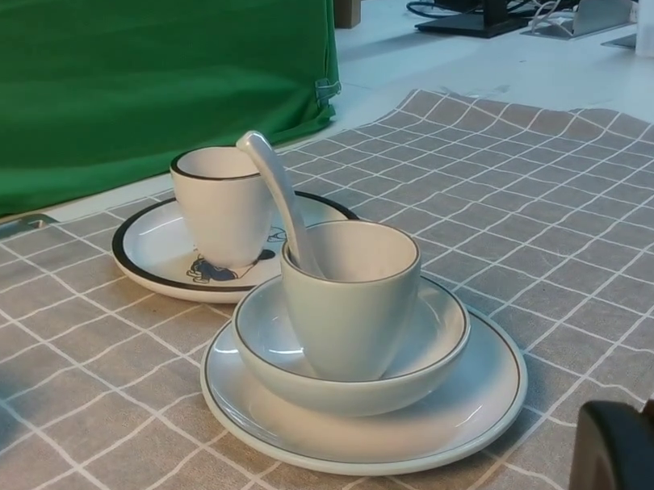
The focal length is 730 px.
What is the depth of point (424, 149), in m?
0.83
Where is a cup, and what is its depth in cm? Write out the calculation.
Location: (350, 306)
Edges: (286, 301), (415, 301)
Apparent span = 415 - 286 = 129 px
Actual span ≈ 6.6 cm
Distance = focal length × actual span / apparent span = 730 × 6.6 / 129 = 37.3 cm
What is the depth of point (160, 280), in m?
0.49
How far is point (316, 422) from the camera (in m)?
0.38
